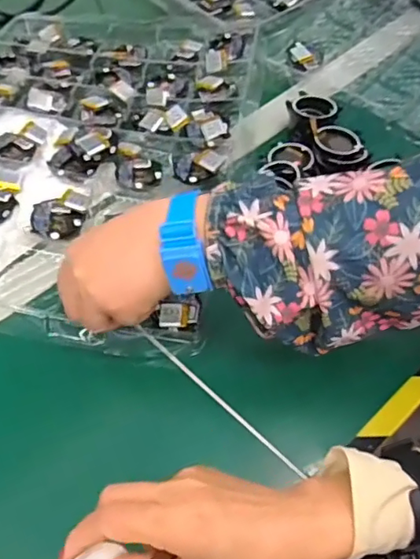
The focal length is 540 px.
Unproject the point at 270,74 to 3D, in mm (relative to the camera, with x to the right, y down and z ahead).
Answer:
(73, -229, 667)

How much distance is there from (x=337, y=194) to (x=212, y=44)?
1.335 ft

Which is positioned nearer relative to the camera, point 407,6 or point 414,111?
point 414,111

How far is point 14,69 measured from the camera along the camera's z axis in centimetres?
64.6

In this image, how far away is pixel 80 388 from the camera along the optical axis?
20.00 inches

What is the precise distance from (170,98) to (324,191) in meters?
0.332

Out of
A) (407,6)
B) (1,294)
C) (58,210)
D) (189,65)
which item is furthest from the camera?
(407,6)

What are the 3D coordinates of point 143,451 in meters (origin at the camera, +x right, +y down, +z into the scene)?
(-0.064, 0.169, 0.513)

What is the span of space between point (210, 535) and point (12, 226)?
0.341m

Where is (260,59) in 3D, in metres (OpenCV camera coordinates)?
(0.061, -0.244, 0.664)

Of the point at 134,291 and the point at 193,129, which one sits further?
the point at 193,129

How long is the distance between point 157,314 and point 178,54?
35.5cm

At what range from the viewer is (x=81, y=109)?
59.5 cm

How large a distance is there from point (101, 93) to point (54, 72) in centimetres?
6.4

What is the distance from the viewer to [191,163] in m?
0.540

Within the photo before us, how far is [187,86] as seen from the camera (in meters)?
0.633

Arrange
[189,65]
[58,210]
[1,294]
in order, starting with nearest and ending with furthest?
[1,294] → [58,210] → [189,65]

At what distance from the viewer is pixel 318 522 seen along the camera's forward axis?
0.880ft

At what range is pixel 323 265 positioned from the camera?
0.333 metres

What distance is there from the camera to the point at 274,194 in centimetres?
34.9

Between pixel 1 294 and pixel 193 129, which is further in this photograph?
pixel 193 129

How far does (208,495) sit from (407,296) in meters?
0.181

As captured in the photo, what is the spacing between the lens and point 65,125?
0.567 meters
